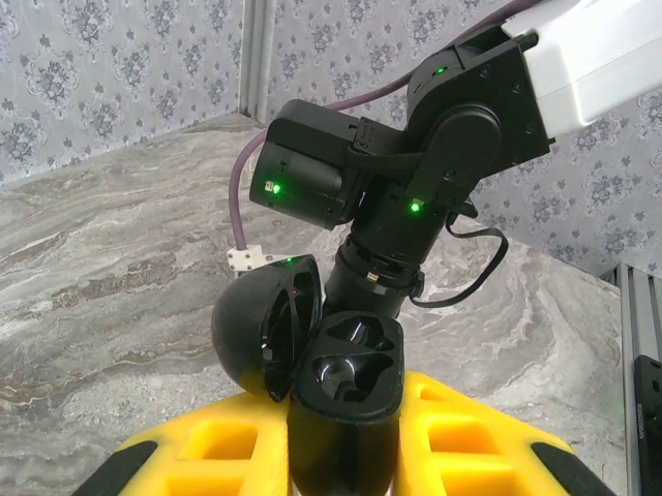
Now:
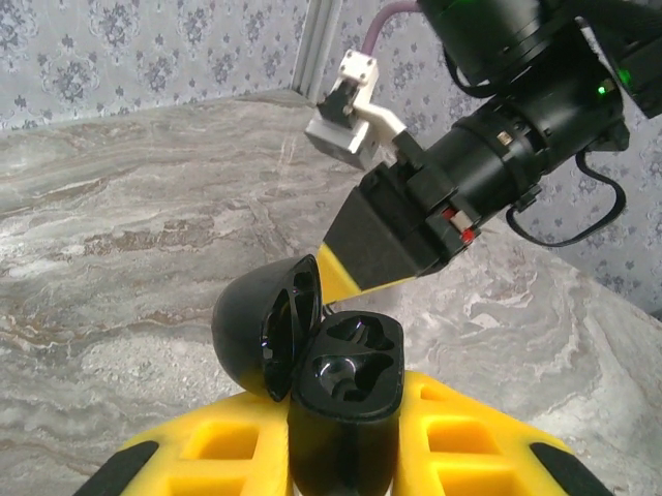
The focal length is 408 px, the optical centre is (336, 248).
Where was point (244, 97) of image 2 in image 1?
[193, 128]
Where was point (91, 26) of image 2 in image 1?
[29, 86]
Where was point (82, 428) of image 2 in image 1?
[71, 472]
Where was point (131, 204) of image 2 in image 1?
[93, 252]
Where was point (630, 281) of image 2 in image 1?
[579, 249]
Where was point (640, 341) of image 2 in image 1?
[590, 304]
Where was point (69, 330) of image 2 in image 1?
[47, 383]
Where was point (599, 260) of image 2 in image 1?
[549, 234]
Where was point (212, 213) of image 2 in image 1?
[173, 249]
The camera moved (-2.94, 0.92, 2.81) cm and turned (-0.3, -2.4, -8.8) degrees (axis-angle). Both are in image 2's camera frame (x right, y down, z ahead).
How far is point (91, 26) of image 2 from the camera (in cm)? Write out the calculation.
Same point in image 1: (29, 86)
Lens distortion: small
With the camera's turn undone = (29, 86) rotated by (0.3, 2.4, 8.8) degrees = (82, 46)
Parallax in y = 46 - 26 = 20 px
Pixels from centre = 46 - 248 = -202 px
Depth = (focal length * move down - pixels from centre * move ahead) / parallax = (408 * 0.92 - (-202) * 2.81) / 20 = (375.36 - (-567.62)) / 20 = 942.98 / 20 = 47.1 cm
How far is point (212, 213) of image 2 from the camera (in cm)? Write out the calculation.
Same point in image 1: (173, 249)
Lens distortion: small
With the camera's turn undone = (173, 249) rotated by (0.3, 2.4, 8.8) degrees = (194, 224)
Parallax in x = 194 - 212 = -18 px
Pixels from centre = 194 - 336 = -142 px
Depth = (focal length * move right - pixels from centre * move ahead) / parallax = (408 * (-2.94) - (-142) * 2.81) / (-18) = (-1199.52 - (-399.02)) / (-18) = -800.5 / (-18) = 44.5 cm
